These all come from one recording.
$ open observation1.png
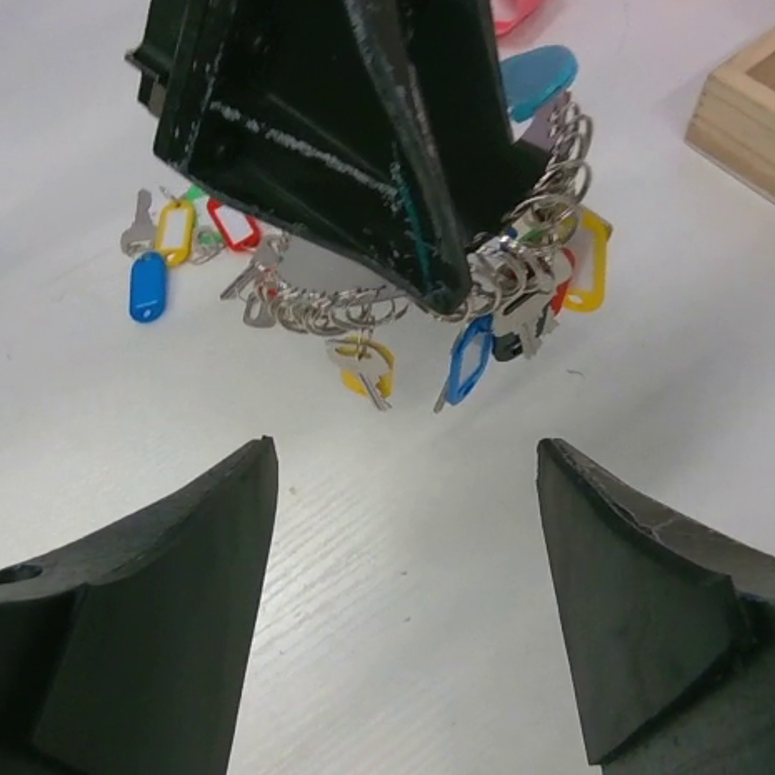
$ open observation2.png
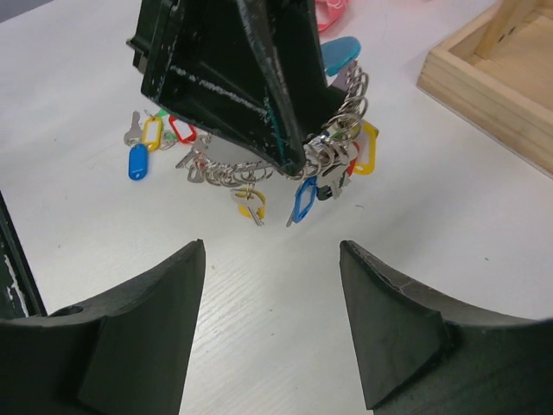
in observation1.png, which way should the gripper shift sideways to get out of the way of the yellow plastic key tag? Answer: Right
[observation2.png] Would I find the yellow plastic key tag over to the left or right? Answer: Left
